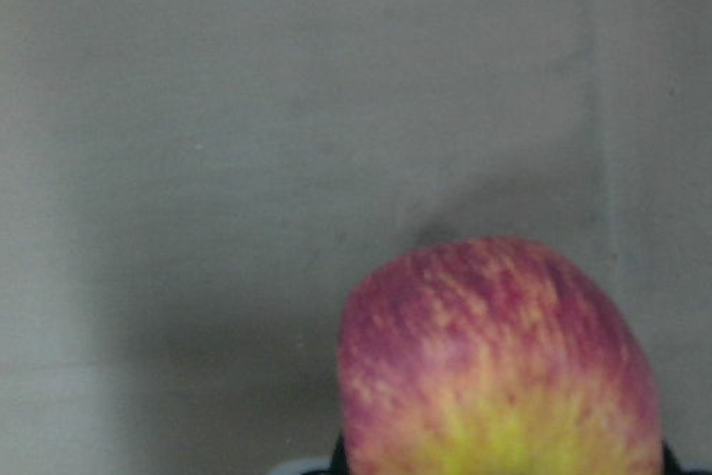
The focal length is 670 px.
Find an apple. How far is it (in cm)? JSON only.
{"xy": [502, 429], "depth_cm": 9.7}
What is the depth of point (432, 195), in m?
0.17
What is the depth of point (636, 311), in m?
0.18
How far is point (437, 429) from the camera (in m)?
0.10
